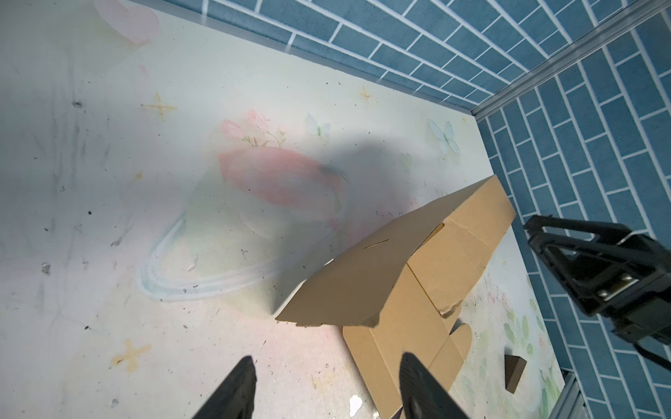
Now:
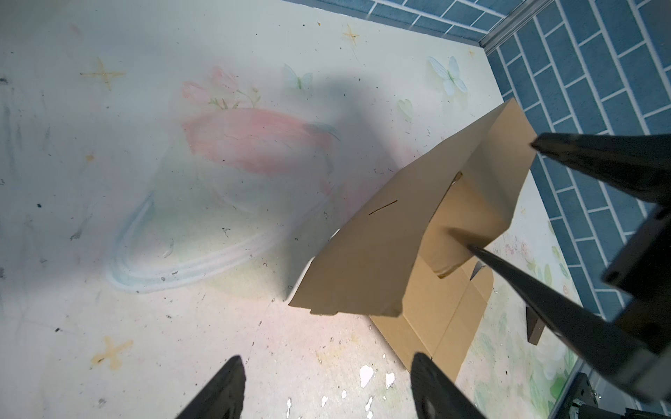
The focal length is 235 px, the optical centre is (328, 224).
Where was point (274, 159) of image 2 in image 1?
[292, 193]
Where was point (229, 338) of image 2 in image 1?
[235, 353]
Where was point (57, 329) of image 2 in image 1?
[86, 327]
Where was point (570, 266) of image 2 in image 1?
[546, 320]
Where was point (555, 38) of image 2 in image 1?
[534, 118]
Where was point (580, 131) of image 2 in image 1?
[554, 200]
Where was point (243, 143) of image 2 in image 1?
[267, 176]
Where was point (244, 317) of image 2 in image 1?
[251, 335]
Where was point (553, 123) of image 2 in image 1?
[531, 187]
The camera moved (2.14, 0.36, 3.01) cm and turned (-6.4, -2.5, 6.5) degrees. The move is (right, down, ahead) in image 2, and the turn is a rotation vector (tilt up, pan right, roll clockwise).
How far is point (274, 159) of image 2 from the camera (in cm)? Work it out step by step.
Match in image 1: (292, 193)
Lens distortion: small
With the camera's turn undone = (292, 193) rotated by (6.4, 2.5, -6.5) degrees = (297, 170)
Shift in x = 297 - 274 = 23 px
Pixels from centre = 297 - 328 = -31 px
Depth = (focal length * move right - pixels from centre * move ahead) / shift = (235 * 2.14 - (-31) * 3.01) / 23 = (502.9 - (-93.31)) / 23 = 596.21 / 23 = 25.9 cm
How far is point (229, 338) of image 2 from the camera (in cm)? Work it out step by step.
Match in image 1: (235, 353)
Lens distortion: small, but non-square pixels can throw off triangulation
Depth: about 20.6 cm
